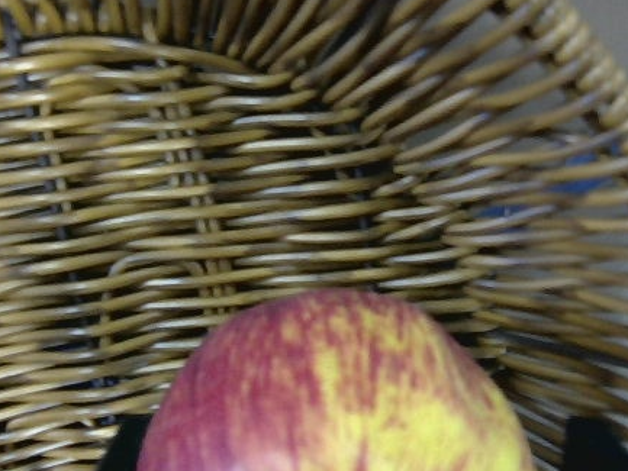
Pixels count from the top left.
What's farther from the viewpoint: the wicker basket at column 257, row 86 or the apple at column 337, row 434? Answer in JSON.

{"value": "wicker basket"}

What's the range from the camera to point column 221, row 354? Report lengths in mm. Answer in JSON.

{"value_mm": 122}

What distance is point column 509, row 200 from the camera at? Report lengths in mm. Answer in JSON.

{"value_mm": 163}

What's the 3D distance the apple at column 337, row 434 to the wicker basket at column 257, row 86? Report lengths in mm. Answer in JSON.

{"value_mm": 96}

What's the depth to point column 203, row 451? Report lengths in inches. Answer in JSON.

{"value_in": 4.3}

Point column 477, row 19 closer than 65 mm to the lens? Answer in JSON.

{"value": false}

